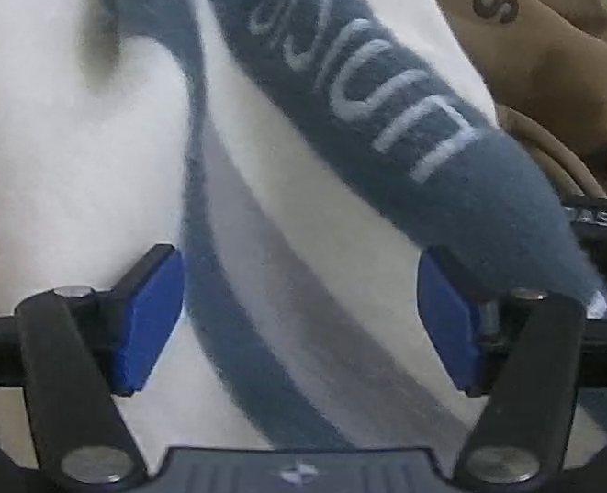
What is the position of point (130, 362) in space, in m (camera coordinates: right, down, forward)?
(-0.027, 0.019, 0.106)

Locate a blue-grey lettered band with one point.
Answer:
(360, 84)

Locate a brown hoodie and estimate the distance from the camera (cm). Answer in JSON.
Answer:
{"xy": [542, 21], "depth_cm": 54.5}

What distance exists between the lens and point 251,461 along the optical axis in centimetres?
6.6

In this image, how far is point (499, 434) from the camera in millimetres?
71

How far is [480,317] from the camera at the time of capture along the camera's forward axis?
0.110 metres

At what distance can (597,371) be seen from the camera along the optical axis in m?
0.101

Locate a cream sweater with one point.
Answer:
(28, 112)

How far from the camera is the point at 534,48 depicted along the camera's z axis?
547 mm

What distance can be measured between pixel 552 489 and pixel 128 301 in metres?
0.073

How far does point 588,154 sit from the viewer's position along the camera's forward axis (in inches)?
23.44

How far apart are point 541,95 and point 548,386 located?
0.533 metres

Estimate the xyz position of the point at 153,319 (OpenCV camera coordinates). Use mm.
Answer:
(-26, 13, 120)

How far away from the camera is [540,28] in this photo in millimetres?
545

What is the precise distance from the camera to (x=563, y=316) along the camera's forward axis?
98 millimetres
